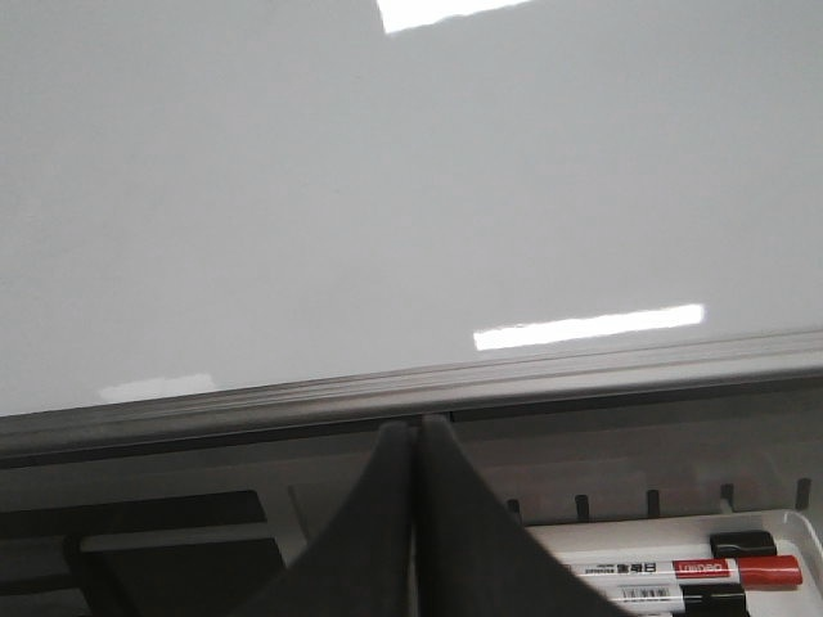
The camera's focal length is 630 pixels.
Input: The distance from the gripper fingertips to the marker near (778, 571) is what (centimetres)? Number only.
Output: 31.6
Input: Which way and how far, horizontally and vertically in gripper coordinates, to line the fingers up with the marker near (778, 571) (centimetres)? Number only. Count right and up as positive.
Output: (19.5, -18.6)
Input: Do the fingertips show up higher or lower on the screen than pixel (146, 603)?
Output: higher
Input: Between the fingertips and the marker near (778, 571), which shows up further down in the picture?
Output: the marker near (778, 571)
